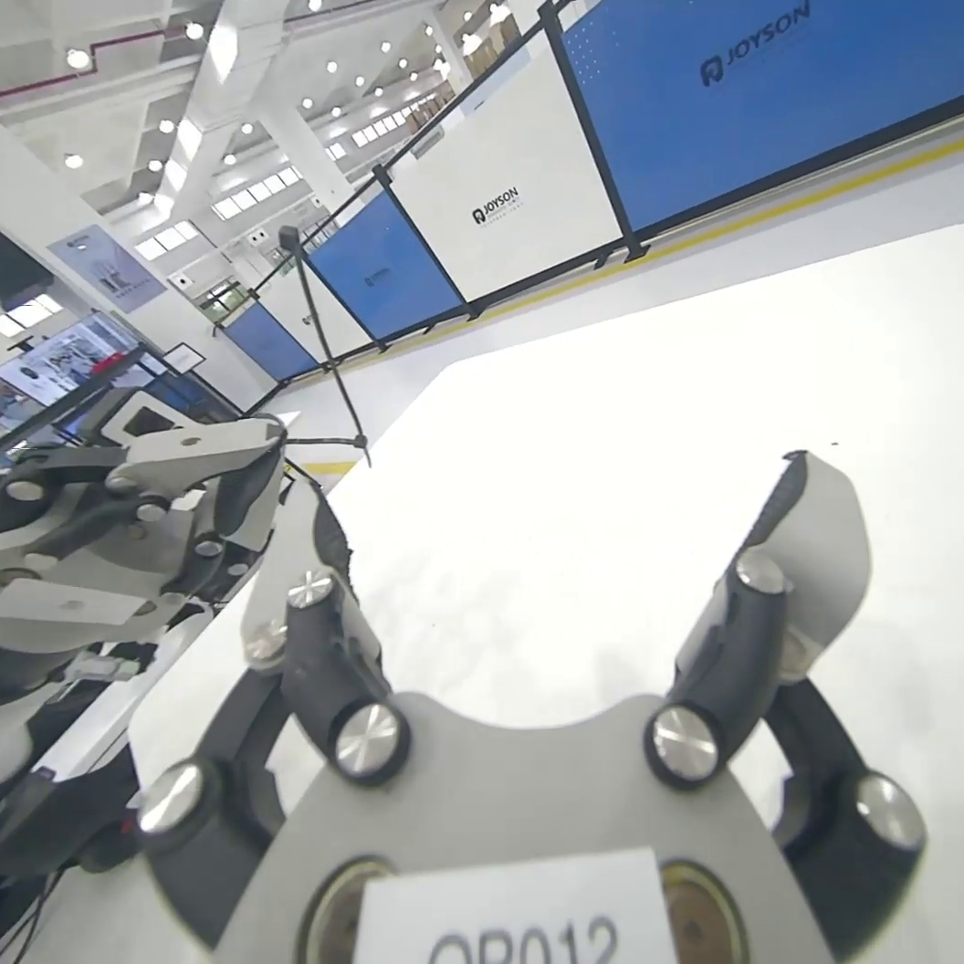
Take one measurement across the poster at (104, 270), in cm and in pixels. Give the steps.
Physical size ≈ 40.0 cm
Edge pixels: (92, 284), (124, 248)
Size in the image = √((124 - 92)² + (284 - 248)²) = 48 px
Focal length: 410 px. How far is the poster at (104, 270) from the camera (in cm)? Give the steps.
Distance = focal length × physical size / size in the image = 410 × 40.0 / 48 = 341.7 cm
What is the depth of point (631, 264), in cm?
213.5
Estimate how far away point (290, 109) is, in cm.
441.1
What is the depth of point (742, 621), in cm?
6.7
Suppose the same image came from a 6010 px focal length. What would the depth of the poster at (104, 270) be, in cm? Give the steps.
Distance = focal length × physical size / size in the image = 6010 × 40.0 / 48 = 5008.3 cm
